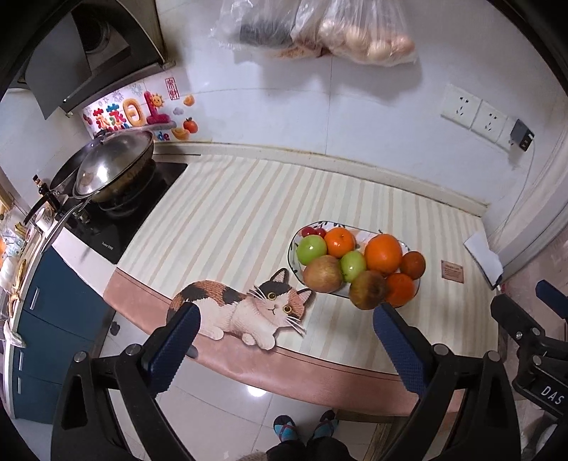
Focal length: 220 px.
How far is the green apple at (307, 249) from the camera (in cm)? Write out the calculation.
Real size ≈ 5.9 cm
Opposite edges: (297, 256), (324, 240)
Size in pixels = √((324 − 297)² + (256 − 240)²) = 31 px
Distance from the camera = focal length × real size ÷ size in pixels = 220 × 5.9 ÷ 31 = 41.9 cm
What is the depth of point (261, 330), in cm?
37.5
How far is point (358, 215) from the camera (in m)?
0.512
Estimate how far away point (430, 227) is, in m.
0.486
